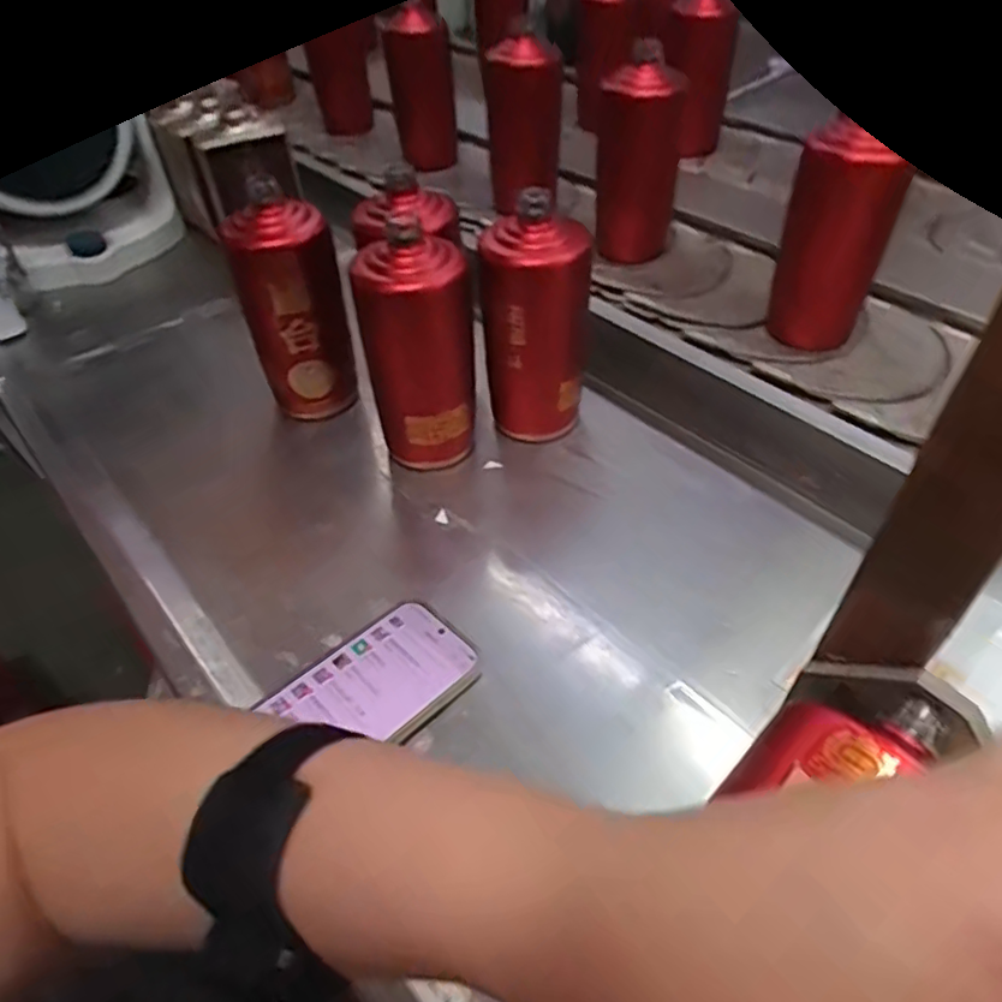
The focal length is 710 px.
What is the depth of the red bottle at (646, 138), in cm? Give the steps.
Edge pixels: (647, 38), (627, 264)
True size ≈ 22.9 cm
Size in pixels = √((647 - 627)² + (264 - 38)²) = 227 px
Depth = focal length × true size / size in pixels = 710 × 22.9 / 227 = 71.6 cm
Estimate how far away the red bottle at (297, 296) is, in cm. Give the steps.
Edge pixels: (256, 173), (326, 419)
True size ≈ 21.7 cm
Size in pixels = √((326 - 256)² + (419 - 173)²) = 256 px
Depth = focal length × true size / size in pixels = 710 × 21.7 / 256 = 60.2 cm
